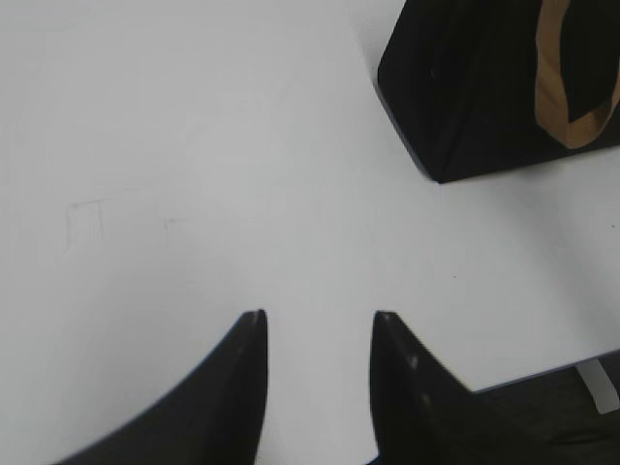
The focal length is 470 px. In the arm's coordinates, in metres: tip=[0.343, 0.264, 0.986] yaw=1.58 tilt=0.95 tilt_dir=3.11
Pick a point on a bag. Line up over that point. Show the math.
Bag: pixel (496, 110)
Going straight down, the gripper lands at: (298, 460)
Gap right in the picture ≈ 0.142 m
Gap up in the picture ≈ 0.230 m
Picture right, in the arm's axes = (cos(yaw), sin(yaw)) = (cos(1.58), sin(1.58)) = (-0.009, 1.000)
Picture up, in the arm's axes = (-sin(yaw), cos(yaw)) = (-1.000, -0.009)
Move = gap right × picture right + gap up × picture up = 0.142 × (-0.009, 1.000) + 0.230 × (-1.000, -0.009) = (-0.231, 0.140) m
Target = tip + move = (0.343, 0.264) + (-0.231, 0.140) = (0.112, 0.404) m
Distance to move = √((-0.231)² + 0.140²) = 0.270 m
Lined up before the move (within 0.02 m)? 0.270 ≥ 0.02, so no
